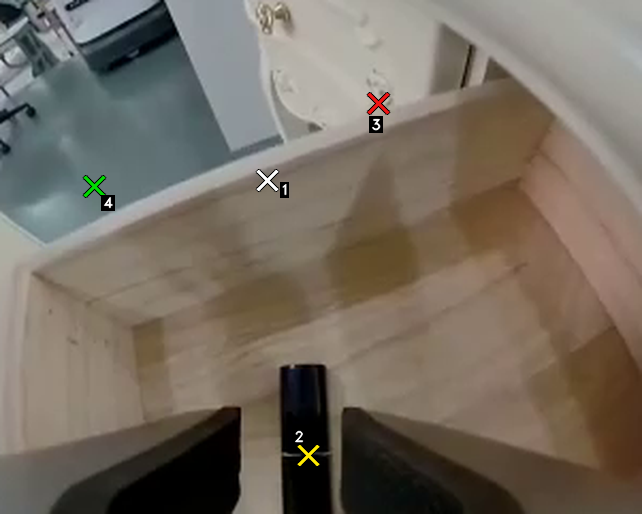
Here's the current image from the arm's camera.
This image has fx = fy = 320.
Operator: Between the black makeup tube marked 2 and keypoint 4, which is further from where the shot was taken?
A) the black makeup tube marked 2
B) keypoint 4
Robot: B
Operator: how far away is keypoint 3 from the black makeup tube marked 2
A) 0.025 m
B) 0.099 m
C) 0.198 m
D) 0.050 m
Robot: C
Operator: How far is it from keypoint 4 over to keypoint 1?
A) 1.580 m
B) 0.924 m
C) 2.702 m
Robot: A
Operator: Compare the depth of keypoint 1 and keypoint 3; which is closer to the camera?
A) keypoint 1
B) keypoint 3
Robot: A
